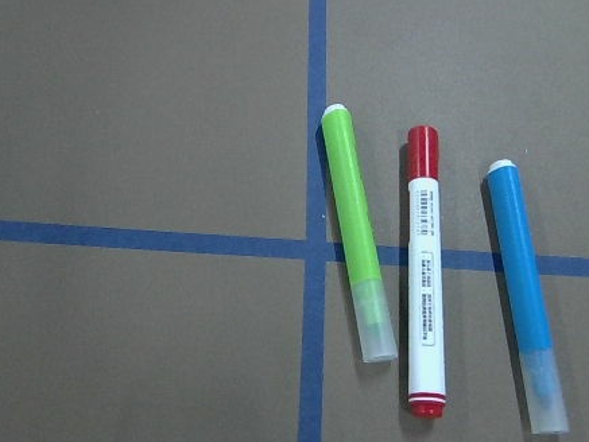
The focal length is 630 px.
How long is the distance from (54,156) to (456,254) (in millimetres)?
203

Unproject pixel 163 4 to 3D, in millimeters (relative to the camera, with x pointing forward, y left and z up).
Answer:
(357, 74, 122)

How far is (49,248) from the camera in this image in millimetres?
290

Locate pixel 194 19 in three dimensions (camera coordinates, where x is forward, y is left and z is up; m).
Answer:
(0.354, 0.056, 0.113)

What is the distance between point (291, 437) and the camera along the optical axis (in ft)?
0.862

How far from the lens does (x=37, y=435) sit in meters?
0.256

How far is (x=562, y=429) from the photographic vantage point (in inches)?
10.25

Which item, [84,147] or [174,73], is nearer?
[84,147]

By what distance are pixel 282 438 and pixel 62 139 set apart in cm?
18.1

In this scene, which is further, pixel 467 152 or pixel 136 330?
pixel 467 152

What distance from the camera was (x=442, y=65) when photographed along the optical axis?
353 mm

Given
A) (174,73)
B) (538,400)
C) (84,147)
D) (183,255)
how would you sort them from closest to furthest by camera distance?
(538,400) → (183,255) → (84,147) → (174,73)

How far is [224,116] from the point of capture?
1.077 ft

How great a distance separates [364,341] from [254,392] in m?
0.053

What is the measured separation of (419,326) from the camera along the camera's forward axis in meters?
0.274

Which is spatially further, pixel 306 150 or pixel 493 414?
pixel 306 150

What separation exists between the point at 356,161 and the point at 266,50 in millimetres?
88

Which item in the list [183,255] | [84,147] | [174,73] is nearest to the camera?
[183,255]

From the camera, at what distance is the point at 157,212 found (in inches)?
11.90

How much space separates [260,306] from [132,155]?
10.1 centimetres

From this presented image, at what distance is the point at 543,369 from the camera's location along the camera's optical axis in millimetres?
270

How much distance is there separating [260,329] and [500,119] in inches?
6.88

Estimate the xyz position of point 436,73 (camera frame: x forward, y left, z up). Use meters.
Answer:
(0.350, -0.079, 0.083)
